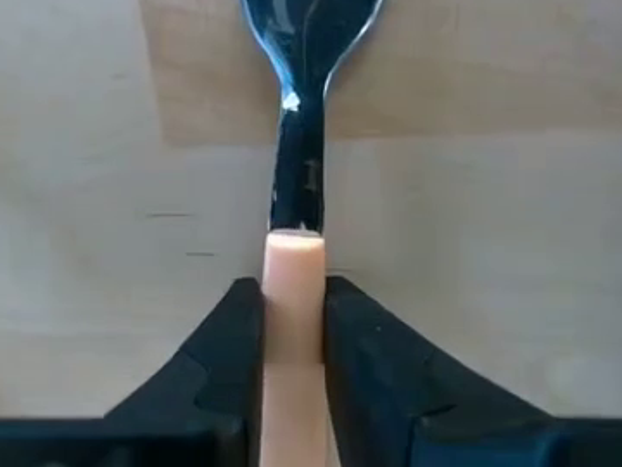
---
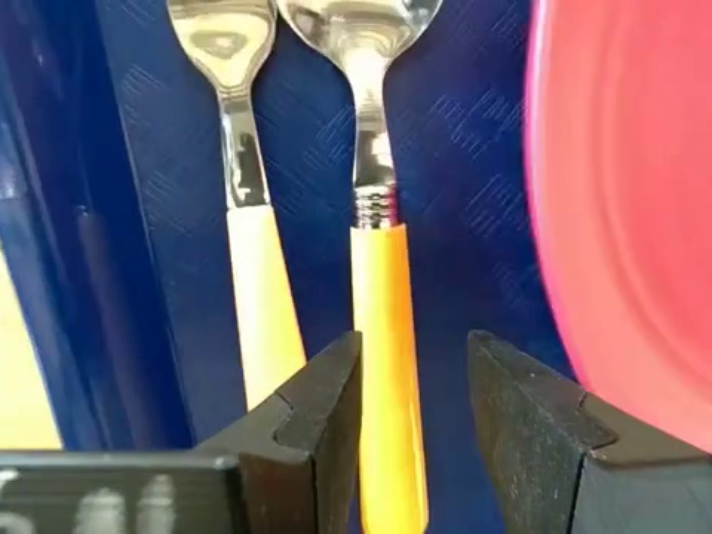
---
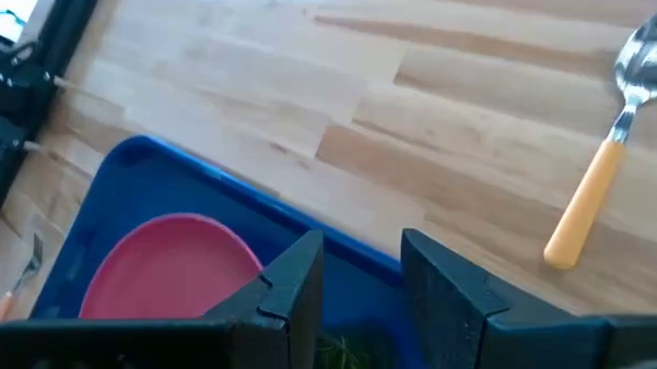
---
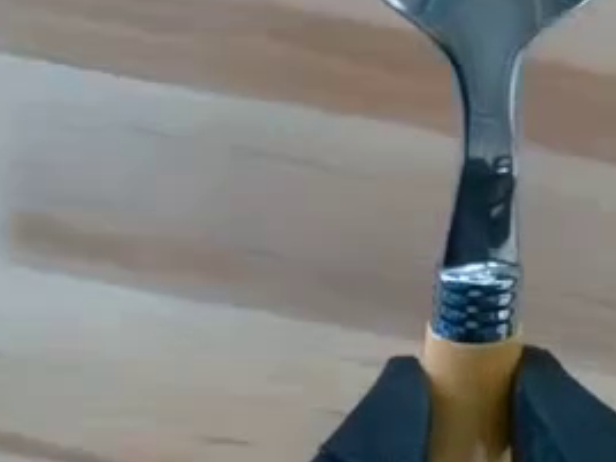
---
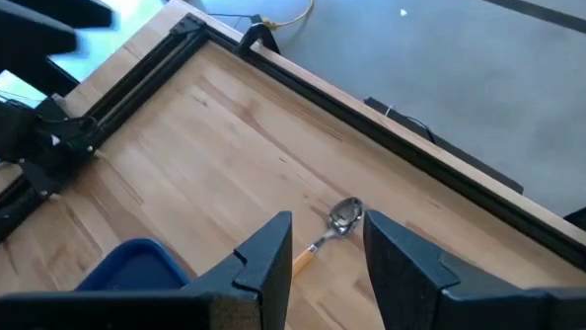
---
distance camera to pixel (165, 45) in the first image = 8.9 cm
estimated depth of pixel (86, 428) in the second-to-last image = 17.6 cm
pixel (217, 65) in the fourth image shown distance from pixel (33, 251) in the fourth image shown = 5.7 cm
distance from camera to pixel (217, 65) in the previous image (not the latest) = 15.0 cm
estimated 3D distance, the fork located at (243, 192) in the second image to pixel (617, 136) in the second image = 9.1 cm
